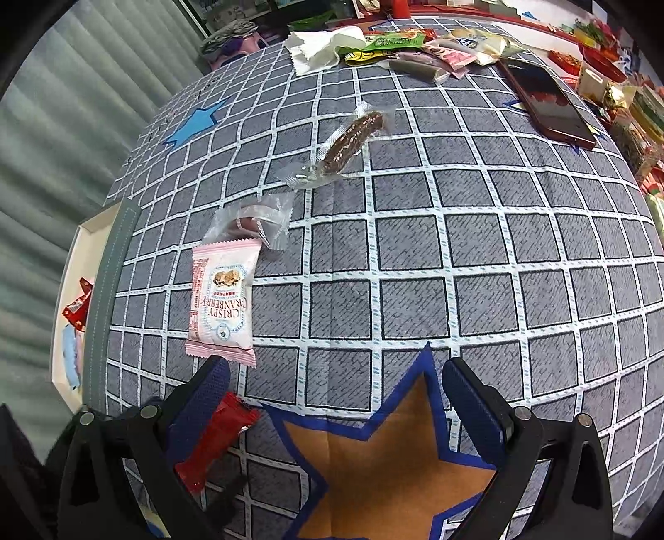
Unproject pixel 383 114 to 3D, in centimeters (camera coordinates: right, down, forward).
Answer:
(4.3, -14.7, 18.4)

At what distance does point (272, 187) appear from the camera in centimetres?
18.6

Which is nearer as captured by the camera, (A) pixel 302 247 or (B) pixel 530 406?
(B) pixel 530 406

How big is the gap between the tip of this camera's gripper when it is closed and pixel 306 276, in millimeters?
52

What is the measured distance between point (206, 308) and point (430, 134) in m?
0.205

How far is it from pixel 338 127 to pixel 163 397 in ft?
0.882

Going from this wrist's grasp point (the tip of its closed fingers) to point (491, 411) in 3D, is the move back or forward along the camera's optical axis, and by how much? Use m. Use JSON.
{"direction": "back", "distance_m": 0.066}

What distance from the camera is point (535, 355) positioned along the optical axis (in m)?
0.105

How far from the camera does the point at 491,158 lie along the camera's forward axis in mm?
146

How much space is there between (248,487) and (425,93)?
0.350 meters

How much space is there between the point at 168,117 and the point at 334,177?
0.456 metres

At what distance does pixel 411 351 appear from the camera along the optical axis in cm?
12.7

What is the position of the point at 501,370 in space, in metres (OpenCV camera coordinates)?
(0.089, 0.046, 0.109)

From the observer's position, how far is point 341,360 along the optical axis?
134mm

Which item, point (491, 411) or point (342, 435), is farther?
point (342, 435)

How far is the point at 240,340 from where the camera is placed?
144 millimetres

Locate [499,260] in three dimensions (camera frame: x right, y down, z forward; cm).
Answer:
(9.5, -1.4, 12.6)

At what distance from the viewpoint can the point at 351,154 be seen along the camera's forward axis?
174mm

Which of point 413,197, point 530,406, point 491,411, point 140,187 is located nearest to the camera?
point 491,411

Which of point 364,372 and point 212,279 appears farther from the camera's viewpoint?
point 212,279

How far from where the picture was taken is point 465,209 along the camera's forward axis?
139mm

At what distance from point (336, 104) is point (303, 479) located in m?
0.298

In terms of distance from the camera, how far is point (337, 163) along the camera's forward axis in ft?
0.558

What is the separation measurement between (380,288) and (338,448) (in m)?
0.093

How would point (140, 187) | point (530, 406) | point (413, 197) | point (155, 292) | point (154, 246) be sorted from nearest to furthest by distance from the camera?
point (530, 406), point (413, 197), point (155, 292), point (154, 246), point (140, 187)

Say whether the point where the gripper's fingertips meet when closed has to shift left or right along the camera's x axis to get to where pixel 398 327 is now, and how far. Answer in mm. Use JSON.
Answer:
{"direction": "right", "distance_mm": 33}

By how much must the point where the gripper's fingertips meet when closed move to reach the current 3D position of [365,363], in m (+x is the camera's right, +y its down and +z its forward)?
(0.015, 0.005, 0.000)
